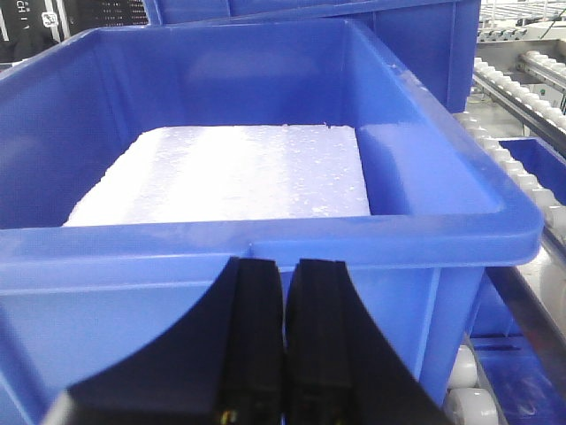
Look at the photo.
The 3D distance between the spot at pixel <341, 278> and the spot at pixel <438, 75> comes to 0.579 m.
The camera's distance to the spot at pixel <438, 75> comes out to 0.612 m.
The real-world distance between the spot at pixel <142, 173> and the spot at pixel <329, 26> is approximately 0.312 m.
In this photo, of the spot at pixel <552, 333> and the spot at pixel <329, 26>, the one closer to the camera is the spot at pixel <552, 333>.
